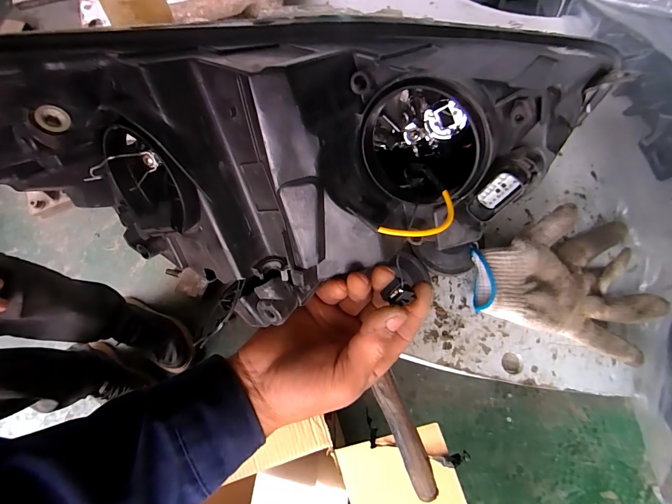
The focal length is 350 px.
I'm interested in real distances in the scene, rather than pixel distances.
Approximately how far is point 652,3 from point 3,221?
4.777 feet

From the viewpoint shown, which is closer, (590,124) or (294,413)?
(294,413)

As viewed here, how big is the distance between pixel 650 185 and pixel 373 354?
390mm

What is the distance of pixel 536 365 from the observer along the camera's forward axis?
0.36 m

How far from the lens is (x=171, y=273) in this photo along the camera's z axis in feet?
3.01

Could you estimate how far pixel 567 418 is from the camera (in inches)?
33.08

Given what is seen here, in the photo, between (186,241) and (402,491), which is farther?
(402,491)

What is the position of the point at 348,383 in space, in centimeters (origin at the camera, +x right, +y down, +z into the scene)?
(0.8, 8.4, 22.6)

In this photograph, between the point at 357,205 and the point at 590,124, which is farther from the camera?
the point at 590,124

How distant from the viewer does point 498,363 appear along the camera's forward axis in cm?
36.7

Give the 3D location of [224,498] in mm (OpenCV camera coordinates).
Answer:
(-250, 552, 793)

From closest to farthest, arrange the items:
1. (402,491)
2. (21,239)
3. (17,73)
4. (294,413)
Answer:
(17,73) < (294,413) < (402,491) < (21,239)

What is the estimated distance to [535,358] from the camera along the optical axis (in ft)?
1.21

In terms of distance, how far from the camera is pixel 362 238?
239mm

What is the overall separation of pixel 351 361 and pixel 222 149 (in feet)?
0.52

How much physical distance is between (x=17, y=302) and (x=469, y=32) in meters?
0.70

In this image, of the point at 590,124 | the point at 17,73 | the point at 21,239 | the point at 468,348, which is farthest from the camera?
the point at 21,239

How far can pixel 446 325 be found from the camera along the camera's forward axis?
37.5cm

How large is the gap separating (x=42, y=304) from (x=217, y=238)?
570mm

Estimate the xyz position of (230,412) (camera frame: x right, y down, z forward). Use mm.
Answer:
(-68, 103, 226)

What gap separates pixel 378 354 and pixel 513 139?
16.1 cm

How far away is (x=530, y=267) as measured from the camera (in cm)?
35.0

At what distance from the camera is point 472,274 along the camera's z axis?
0.39 meters
